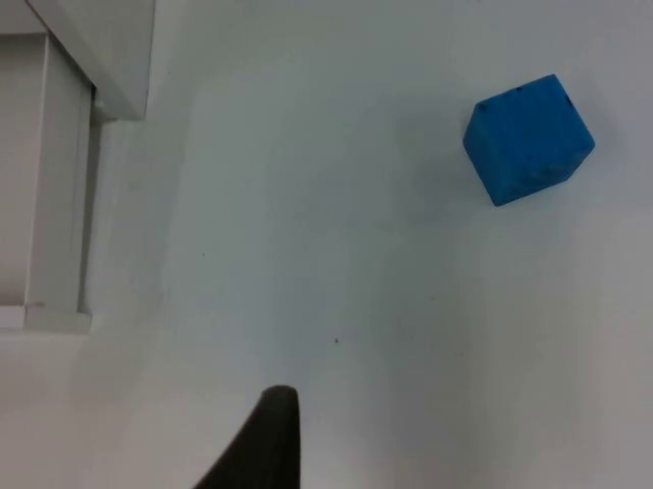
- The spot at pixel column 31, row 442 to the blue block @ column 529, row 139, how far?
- 0.33 m
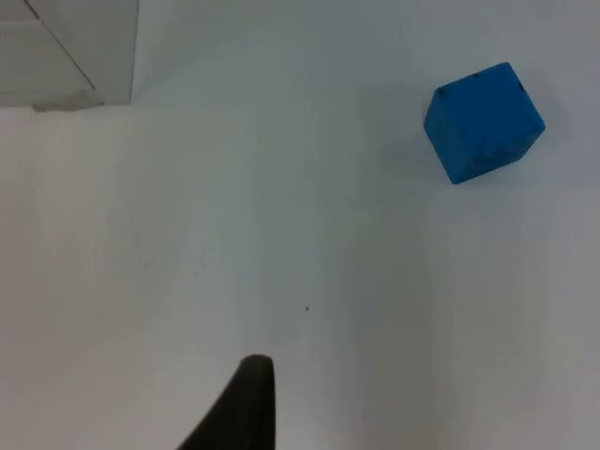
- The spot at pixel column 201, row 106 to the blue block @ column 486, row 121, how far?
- 0.20 m
